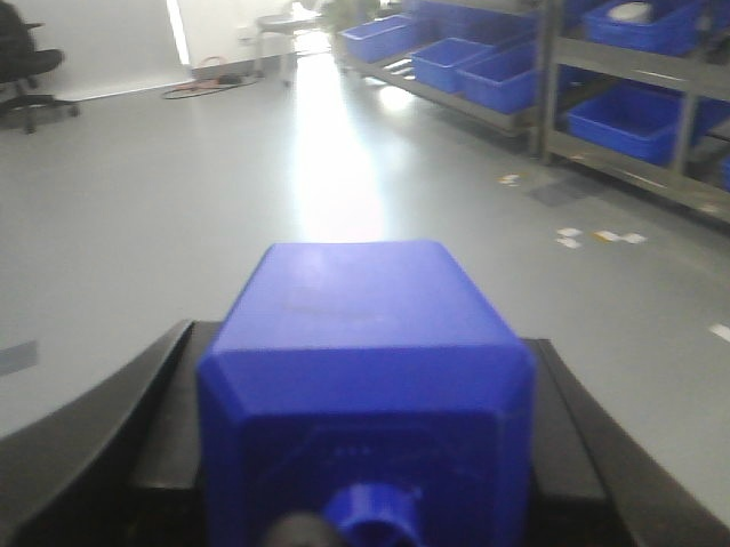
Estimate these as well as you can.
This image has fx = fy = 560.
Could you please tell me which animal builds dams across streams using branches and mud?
The beaver
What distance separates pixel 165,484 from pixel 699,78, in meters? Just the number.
2.16
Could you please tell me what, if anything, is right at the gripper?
A blue, angular object with a short round tube on its front is right at the gripper, seemingly held by it.
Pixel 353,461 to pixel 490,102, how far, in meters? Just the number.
2.73
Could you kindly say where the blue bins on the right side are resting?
On the metal shelves
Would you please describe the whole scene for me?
The photo shows an indoor room with a shiny grey floor that reflects bright light. Metal shelving with blue bins runs along the right side, and a dark chair on a wheeled base stands at the far left. A blue, angular object fills the lower middle of the view, close to the camera.
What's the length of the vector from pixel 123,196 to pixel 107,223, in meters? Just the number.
0.27
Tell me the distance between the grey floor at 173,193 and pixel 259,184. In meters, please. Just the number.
0.40
